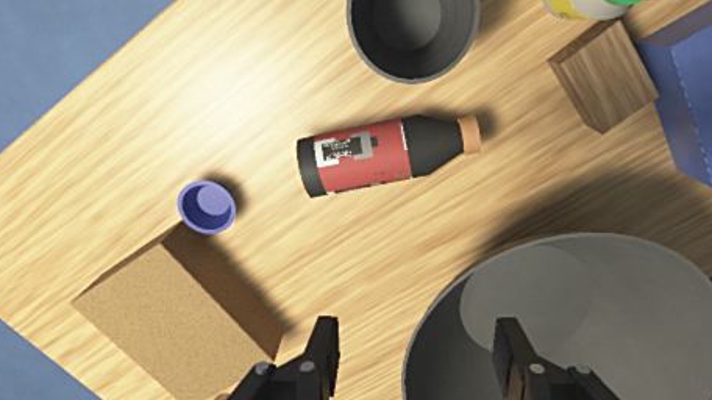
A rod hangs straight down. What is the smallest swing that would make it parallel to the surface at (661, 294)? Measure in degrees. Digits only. 30
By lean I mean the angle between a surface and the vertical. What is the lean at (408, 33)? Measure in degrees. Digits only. 90
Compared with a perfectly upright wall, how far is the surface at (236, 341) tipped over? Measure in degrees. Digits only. 90
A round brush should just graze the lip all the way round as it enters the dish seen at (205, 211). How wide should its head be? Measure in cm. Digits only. 4.2
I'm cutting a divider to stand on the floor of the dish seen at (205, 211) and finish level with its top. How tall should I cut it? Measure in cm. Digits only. 1.8
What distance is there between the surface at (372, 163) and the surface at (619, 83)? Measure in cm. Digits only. 19.5
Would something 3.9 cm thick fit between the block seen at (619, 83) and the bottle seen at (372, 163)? Yes
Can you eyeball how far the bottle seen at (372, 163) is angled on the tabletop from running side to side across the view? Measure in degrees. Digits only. 13
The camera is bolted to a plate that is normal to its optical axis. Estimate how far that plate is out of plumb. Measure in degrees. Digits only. 68
